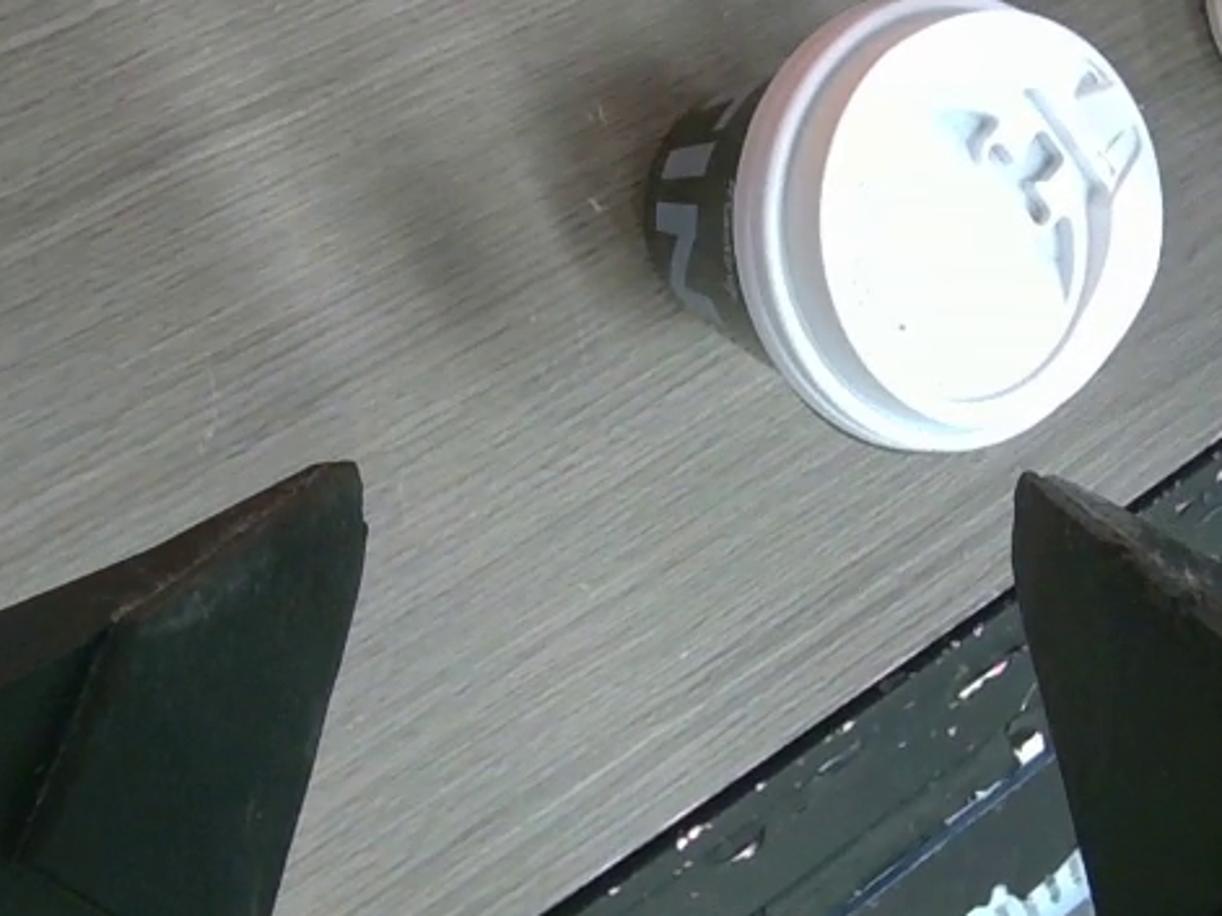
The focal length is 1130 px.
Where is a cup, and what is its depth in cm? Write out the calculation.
Position in the image: (906, 203)
Edge pixels: (805, 44), (1045, 417)
Size in pixels = sqrt((1045 - 805)**2 + (417 - 44)**2) = 444 px
True size ~ 8.6 cm
Distance from the camera = focal length * true size / size in pixels = 1130 * 8.6 / 444 = 21.9 cm
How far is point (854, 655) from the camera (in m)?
0.348
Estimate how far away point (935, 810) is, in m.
0.372
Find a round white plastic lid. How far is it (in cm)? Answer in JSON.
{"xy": [989, 193], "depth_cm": 21.2}
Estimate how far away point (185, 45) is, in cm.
24.5
